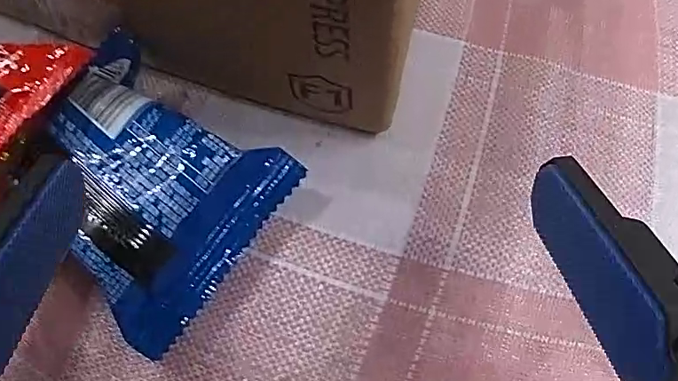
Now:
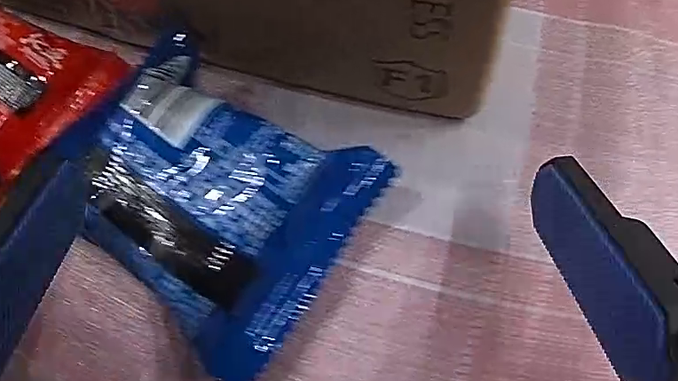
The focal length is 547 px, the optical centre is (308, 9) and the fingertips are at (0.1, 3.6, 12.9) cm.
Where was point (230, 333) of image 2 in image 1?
[148, 307]
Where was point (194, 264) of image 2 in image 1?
[117, 241]
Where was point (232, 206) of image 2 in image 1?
[154, 192]
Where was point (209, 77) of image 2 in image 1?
[150, 80]
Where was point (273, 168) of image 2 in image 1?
[191, 160]
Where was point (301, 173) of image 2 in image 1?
[213, 166]
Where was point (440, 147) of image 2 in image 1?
[349, 156]
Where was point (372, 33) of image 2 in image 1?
[284, 49]
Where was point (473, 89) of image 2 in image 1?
[379, 105]
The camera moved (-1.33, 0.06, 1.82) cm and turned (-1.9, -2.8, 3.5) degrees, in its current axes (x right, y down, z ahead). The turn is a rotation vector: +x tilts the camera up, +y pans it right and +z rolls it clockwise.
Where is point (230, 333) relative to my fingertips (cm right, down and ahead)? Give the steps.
Same point in image 1: (148, 307)
Lens distortion: large, but it mostly cancels out here
Corrected for the turn = (148, 307) rotated by (1.9, 2.8, -3.5) degrees = (196, 289)
Disparity in y = 289 − 333 = -44 px
Pixels from centre = 289 − 9 = 280 px
Depth = (focal length × move down − pixels from centre × move ahead) ÷ disparity = (547 × 0.06 − 280 × 1.82) ÷ (-44) = (32.82 − 509.6) ÷ (-44) = -476.78 ÷ (-44) = 10.8 cm
Right of the camera ≈ -1.8 cm
Down from the camera ≈ 7.4 cm
Offset = (right, down, depth) − fingertips = (-1.8, 7.4, 10.8) − (0.1, 3.6, 12.9) = (-1.9, 3.8, -2.1) cm
Between the fingers? no
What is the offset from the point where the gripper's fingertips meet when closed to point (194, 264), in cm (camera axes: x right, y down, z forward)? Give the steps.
Same point in image 1: (117, 241)
Lens distortion: too large to triangulate
Depth ≈ 11.8 cm
Right of the camera ≈ -2.7 cm
Down from the camera ≈ 6.1 cm
Offset = (right, down, depth) − fingertips = (-2.7, 6.1, 11.8) − (0.1, 3.6, 12.9) = (-2.8, 2.5, -1.1) cm
Between the fingers? no
